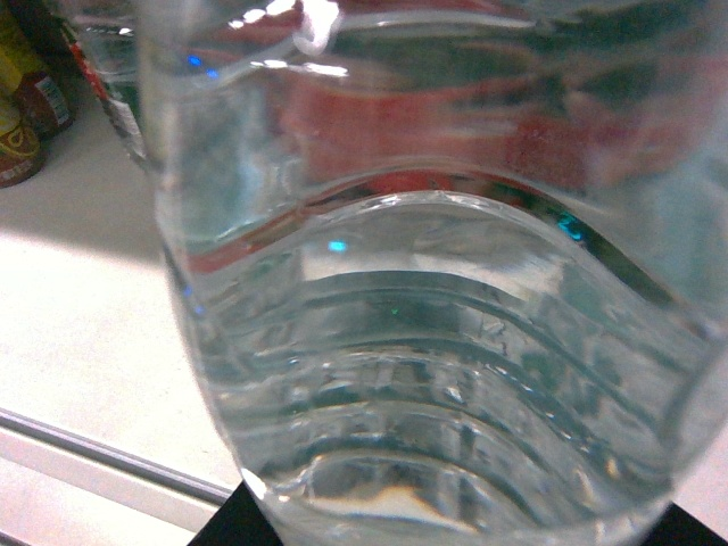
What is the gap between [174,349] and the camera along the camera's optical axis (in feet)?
0.821

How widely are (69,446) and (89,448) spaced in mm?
11

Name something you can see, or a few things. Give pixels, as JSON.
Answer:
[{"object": "water bottle", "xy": [432, 342]}]

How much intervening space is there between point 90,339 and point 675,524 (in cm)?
28.0

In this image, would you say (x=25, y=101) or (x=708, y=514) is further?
(x=25, y=101)

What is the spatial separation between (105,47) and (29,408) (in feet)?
0.597

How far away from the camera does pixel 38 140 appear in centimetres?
37.2

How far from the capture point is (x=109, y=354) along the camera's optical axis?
0.251 meters

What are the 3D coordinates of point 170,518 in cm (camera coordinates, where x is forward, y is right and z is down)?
(20.0, -9.0, 10.5)

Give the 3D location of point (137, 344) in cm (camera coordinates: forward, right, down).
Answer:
(25.4, -13.2, 3.5)

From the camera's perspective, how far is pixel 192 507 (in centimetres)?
20.1

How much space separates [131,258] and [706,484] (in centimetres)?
33.2

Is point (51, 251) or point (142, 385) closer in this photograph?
point (142, 385)

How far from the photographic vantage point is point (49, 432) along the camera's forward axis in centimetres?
22.5

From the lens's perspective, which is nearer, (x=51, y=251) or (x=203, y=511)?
(x=203, y=511)

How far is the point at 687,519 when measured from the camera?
0.076 meters

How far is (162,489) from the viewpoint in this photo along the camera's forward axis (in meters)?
0.206

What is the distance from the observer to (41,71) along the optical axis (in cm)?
37.9
